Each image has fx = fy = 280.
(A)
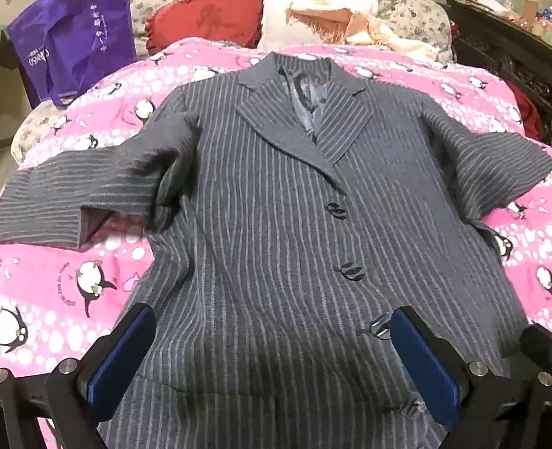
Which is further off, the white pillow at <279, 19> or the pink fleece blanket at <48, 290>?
white pillow
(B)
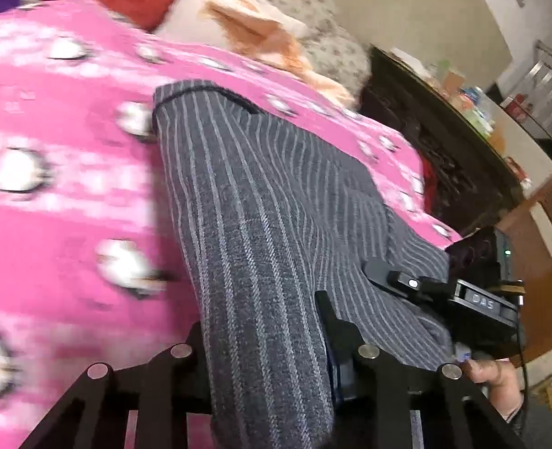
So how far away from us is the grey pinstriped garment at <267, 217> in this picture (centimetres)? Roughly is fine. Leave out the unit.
12
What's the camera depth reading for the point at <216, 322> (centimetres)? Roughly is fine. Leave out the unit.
9
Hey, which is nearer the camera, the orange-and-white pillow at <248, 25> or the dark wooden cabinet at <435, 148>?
orange-and-white pillow
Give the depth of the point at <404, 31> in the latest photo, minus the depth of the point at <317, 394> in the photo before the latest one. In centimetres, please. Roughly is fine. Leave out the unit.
92
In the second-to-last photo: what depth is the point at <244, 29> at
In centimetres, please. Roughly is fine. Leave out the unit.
73
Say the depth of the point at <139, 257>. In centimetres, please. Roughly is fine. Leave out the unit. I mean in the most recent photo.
16
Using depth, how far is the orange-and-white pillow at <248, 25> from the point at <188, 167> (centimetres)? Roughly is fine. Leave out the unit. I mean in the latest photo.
61
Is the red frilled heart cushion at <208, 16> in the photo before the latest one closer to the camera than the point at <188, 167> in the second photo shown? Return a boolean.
False
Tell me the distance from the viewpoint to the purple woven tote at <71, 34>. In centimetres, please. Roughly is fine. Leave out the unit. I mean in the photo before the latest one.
41
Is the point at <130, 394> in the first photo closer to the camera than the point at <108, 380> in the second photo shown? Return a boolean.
False
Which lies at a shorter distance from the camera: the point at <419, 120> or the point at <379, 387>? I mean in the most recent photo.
point at <379, 387>
